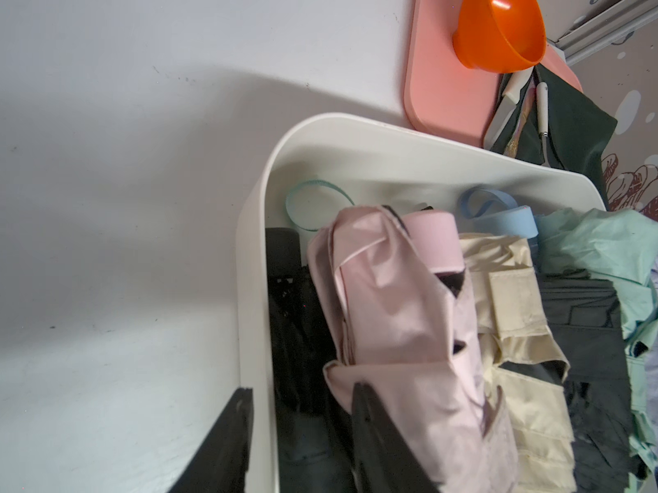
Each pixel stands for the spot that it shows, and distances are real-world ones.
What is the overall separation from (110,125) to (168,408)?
15.2 cm

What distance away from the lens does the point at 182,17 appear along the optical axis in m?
0.174

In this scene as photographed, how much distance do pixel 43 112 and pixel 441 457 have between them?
0.232m

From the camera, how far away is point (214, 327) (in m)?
0.163

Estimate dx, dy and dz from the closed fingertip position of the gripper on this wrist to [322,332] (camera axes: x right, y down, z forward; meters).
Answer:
(0.005, -0.011, 0.034)

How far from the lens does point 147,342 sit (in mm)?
143

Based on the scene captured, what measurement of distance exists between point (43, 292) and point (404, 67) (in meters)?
0.335

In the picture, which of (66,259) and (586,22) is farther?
(586,22)

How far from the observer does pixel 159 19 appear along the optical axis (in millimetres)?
166

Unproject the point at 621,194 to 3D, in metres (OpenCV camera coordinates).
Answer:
(0.521, -0.089, 0.545)

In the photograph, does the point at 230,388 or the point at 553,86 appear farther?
the point at 553,86

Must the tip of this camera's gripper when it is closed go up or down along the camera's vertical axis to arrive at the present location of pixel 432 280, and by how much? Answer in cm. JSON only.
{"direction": "up", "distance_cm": 3.7}

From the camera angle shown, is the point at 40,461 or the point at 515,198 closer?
the point at 40,461

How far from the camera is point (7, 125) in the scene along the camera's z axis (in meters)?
0.122

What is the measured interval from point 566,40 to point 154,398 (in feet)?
2.703

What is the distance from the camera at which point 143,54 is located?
15.9 centimetres

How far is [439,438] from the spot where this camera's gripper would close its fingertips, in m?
0.048

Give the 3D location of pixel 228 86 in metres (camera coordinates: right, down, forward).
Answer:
(-0.071, -0.105, 0.186)

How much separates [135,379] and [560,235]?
1.041 feet

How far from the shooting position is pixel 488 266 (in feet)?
0.595

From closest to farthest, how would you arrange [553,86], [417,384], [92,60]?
[417,384] < [92,60] < [553,86]

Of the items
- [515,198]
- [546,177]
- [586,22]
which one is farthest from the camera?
[586,22]

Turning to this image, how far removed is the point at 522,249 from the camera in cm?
19.0

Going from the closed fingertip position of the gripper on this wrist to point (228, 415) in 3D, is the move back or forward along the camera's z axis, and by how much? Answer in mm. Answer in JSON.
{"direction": "back", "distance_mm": 20}

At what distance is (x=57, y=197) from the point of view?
0.424 feet

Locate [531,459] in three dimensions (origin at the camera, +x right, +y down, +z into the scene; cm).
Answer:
(11.2, 11.1, 16.7)

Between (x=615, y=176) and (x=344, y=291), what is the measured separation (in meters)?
0.684
